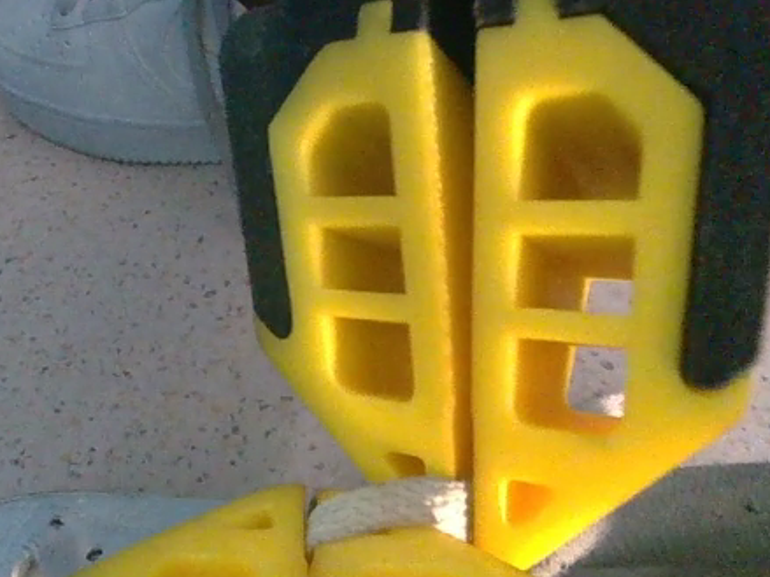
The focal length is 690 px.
**I need the offset from my fingertips to the shoe near (100, 51) along my own left/right, up/down and forward/back axes. (in cm) Round it.**
9 cm to the left, 3 cm up, 22 cm forward.

